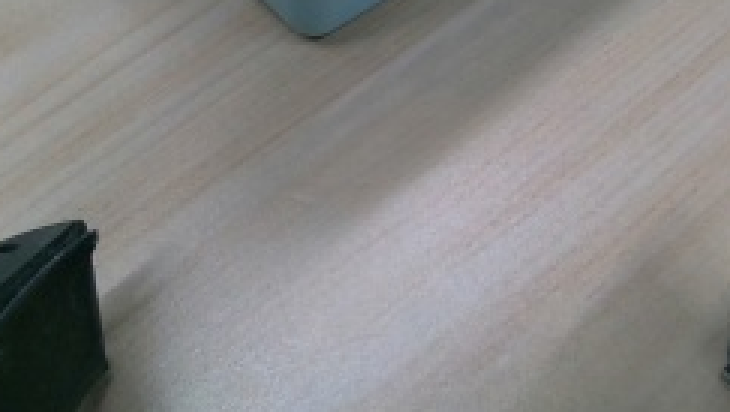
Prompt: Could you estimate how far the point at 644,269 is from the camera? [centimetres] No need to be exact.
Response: 11 cm.

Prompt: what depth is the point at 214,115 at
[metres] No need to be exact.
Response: 0.12 m.

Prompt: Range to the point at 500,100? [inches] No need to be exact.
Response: 5 in.

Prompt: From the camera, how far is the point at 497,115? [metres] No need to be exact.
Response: 0.12 m.

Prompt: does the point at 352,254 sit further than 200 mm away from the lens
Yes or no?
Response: No.

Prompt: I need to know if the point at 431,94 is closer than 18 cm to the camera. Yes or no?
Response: Yes.

